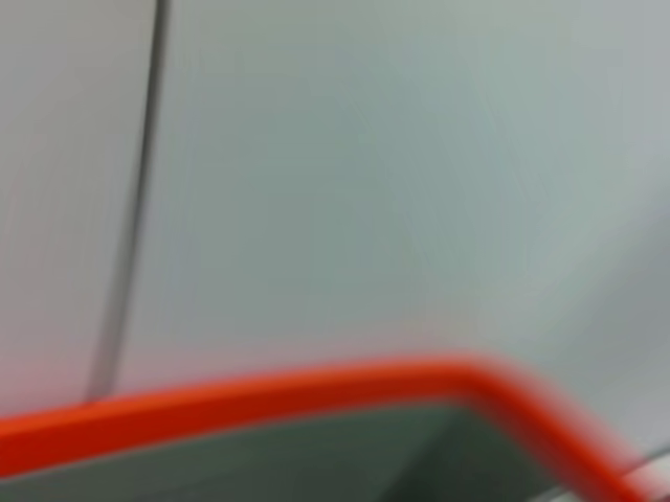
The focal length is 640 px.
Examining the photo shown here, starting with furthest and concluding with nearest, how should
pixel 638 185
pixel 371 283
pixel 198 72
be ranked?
pixel 638 185 → pixel 371 283 → pixel 198 72

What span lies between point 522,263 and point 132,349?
0.23 m

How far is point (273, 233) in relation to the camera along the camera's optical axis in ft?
0.94

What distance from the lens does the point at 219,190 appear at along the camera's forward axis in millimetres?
265

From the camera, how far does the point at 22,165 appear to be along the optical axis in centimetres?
22.4

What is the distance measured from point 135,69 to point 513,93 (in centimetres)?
18.4

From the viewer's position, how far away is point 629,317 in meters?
0.50

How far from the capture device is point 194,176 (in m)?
0.26

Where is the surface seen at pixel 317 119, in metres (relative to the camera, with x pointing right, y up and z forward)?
(-0.004, 0.058, 0.271)

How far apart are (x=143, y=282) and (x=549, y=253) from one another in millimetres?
252

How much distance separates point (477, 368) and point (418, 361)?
40 millimetres

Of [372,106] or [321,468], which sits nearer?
[372,106]

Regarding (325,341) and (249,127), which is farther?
(325,341)

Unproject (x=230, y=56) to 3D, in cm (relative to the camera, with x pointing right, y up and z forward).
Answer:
(-3.7, 7.5, 24.1)

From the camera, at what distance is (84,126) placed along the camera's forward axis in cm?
22.8

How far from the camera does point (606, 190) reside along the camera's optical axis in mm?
394

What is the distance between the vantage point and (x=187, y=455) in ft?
0.99

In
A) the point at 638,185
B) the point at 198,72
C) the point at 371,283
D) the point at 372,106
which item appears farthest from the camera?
the point at 638,185

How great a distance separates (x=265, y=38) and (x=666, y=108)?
0.859 feet

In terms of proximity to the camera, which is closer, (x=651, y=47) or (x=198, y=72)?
(x=198, y=72)

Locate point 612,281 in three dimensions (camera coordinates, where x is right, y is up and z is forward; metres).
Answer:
(0.202, -0.019, 0.456)

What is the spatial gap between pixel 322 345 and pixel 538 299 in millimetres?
164

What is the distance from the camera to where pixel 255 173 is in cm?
26.9
